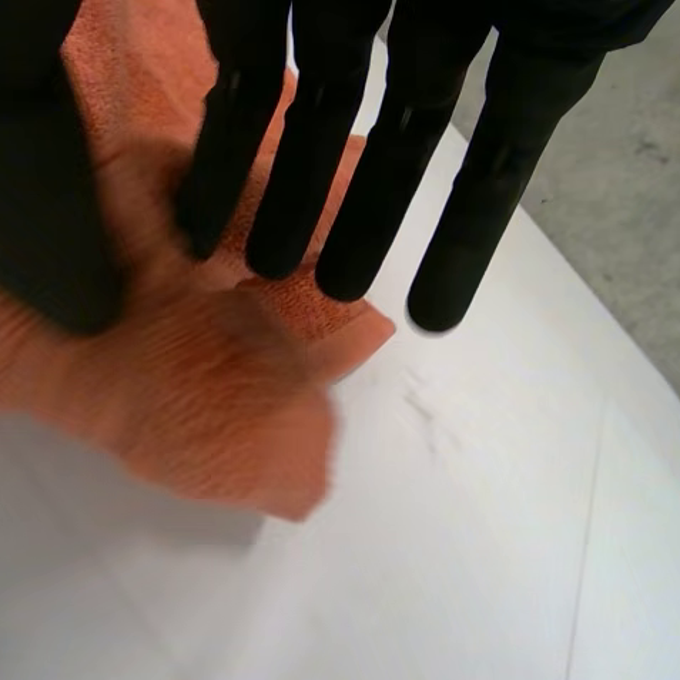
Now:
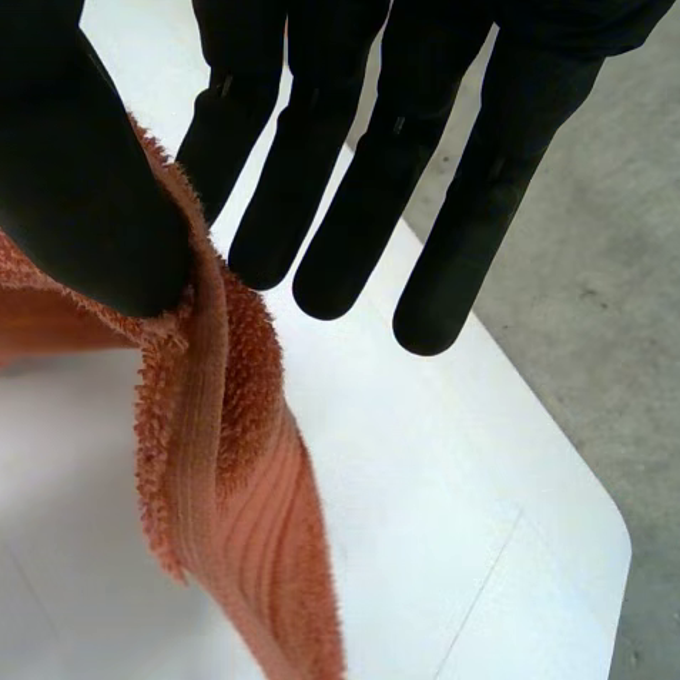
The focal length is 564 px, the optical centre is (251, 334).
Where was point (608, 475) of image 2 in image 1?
[662, 357]
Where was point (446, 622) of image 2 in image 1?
[571, 517]
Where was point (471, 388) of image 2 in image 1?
[525, 263]
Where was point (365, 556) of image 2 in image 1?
[476, 444]
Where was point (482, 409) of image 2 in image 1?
[540, 286]
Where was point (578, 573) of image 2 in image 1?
[663, 459]
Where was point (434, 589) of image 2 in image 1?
[550, 480]
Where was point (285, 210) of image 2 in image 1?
moved
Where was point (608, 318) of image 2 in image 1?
[670, 175]
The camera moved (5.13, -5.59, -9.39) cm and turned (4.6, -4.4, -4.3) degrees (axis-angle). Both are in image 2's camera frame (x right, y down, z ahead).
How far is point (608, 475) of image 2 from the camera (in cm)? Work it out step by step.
In image 1: (662, 357)
Lens distortion: small
With the camera's turn undone = (662, 357) rotated by (-4.6, 4.4, 4.3) degrees = (732, 440)
Disparity in x = 732 - 608 = 124 px
Pixels from centre = 732 - 251 = 481 px
Depth = (focal length * move right - pixels from centre * move ahead) / disparity = (564 * 5.13 - 481 * (-9.39)) / 124 = (2893.32 - (-4516.59)) / 124 = 7409.91 / 124 = 59.8 cm
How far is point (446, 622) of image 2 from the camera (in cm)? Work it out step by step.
In image 1: (571, 517)
Lens distortion: small
With the camera's turn undone = (571, 517) rotated by (-4.6, 4.4, 4.3) degrees = (625, 606)
Disparity in x = 625 - 446 = 179 px
Pixels from centre = 625 - 251 = 374 px
Depth = (focal length * move right - pixels from centre * move ahead) / disparity = (564 * 5.13 - 374 * (-9.39)) / 179 = (2893.32 - (-3511.86)) / 179 = 6405.18 / 179 = 35.8 cm
